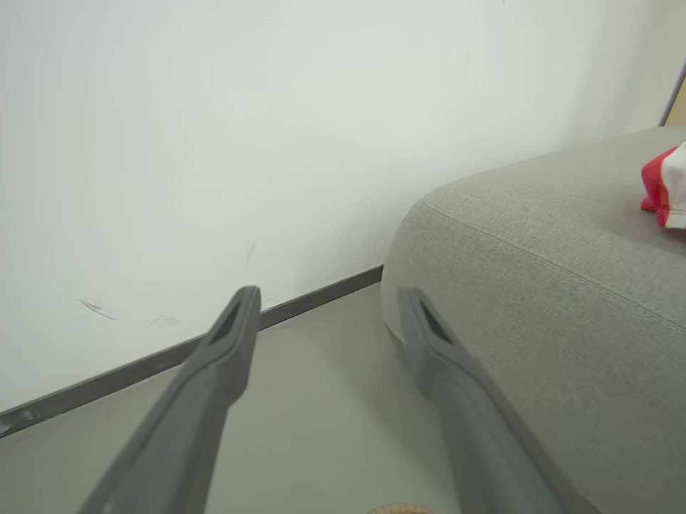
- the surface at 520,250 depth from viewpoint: 398 millimetres
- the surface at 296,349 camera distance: 724 millimetres
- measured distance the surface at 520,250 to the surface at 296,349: 488 millimetres
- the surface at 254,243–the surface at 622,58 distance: 1325 millimetres
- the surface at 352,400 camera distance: 622 millimetres
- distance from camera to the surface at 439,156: 859 millimetres
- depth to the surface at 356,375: 671 millimetres
